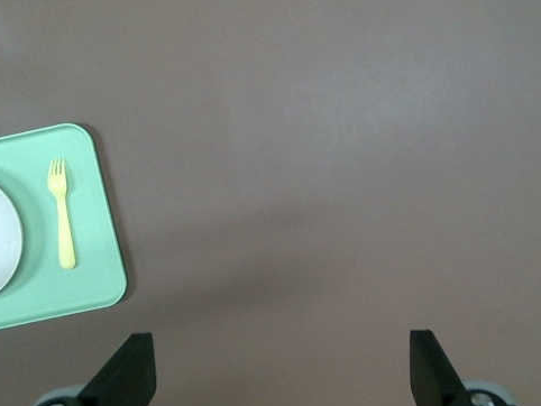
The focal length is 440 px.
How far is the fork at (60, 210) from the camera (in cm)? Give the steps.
Real size ≈ 15.7 cm
Edge pixels: (55, 159), (66, 269)
Size in the image = sqrt((66 - 55)^2 + (269 - 159)^2) = 111 px
Distance from the camera = focal length * real size / size in the image = 440 * 15.7 / 111 = 62.2 cm
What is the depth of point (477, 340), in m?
0.628
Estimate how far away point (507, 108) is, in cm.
60.4
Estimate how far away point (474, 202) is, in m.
0.614
